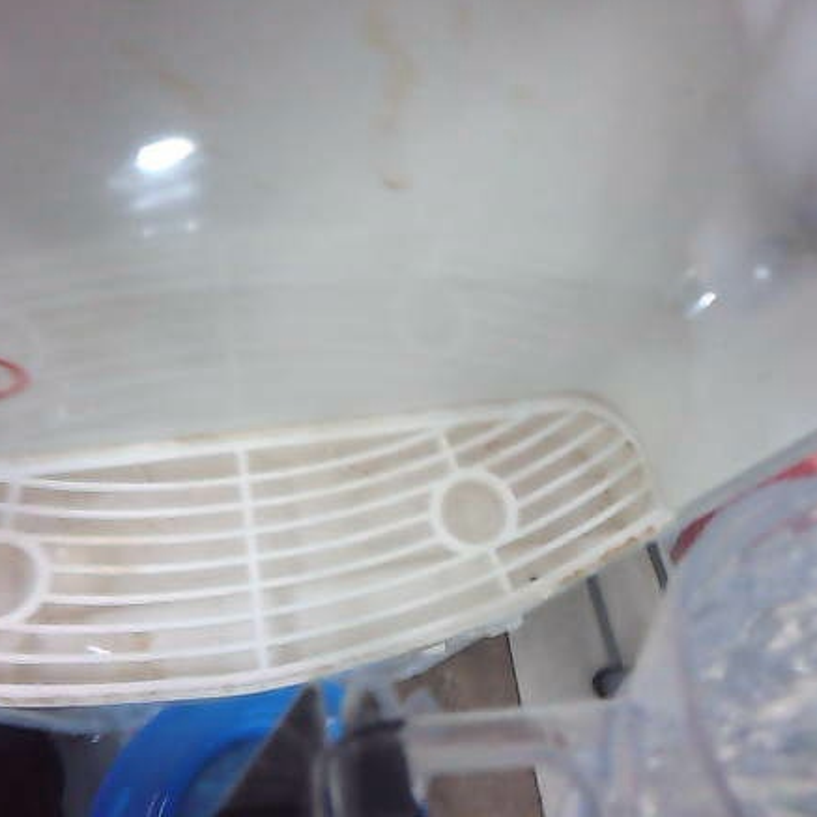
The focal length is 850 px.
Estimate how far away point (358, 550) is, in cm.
22.6
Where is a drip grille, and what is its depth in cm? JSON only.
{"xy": [230, 546], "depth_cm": 22.2}
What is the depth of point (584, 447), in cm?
24.5
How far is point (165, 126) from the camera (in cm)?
11.6
